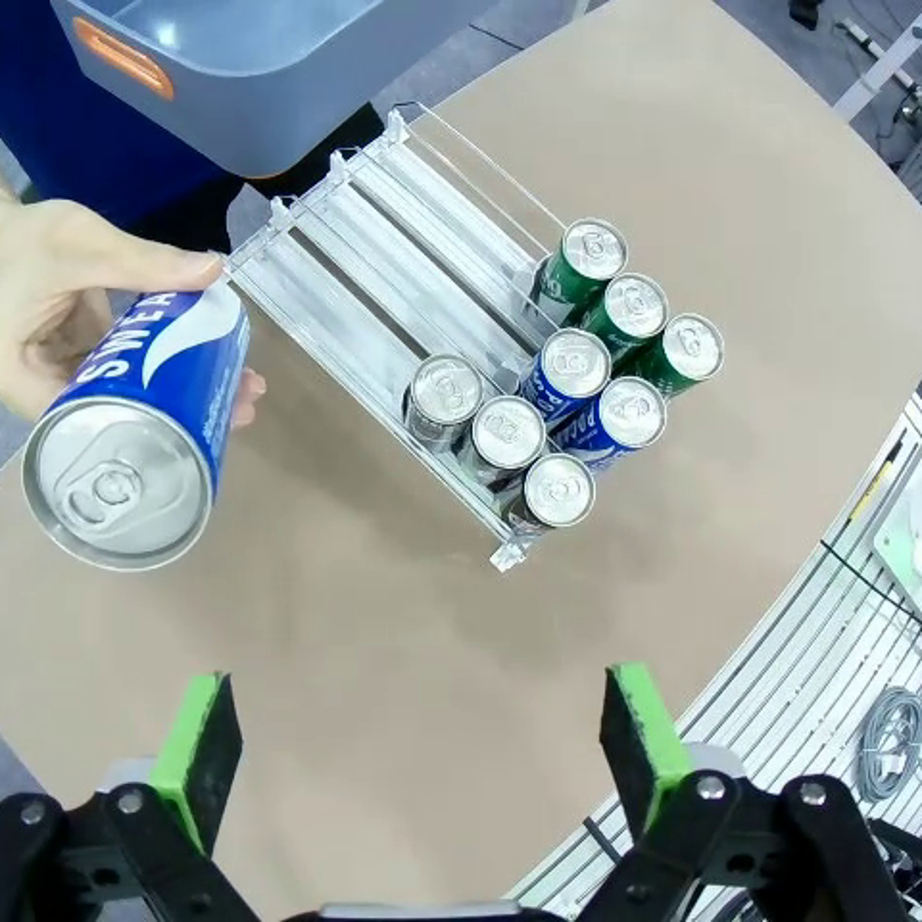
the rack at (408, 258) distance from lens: 619 mm.
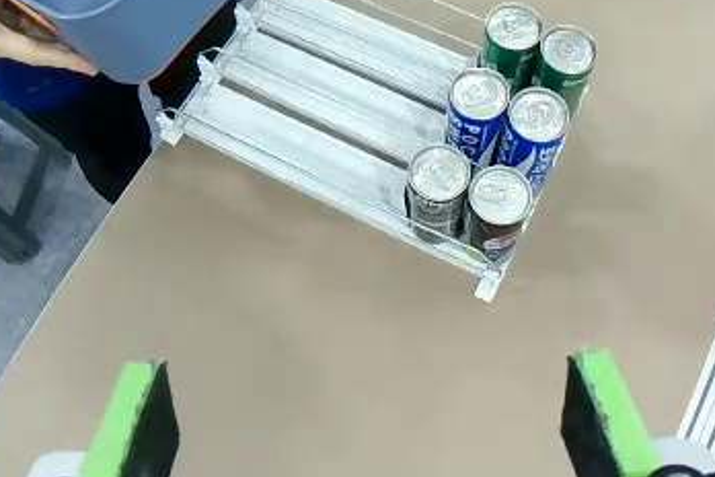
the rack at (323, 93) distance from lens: 775 mm.
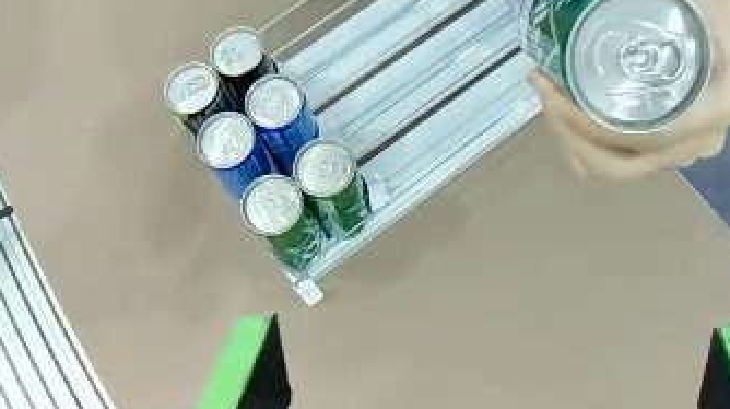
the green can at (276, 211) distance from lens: 622 mm.
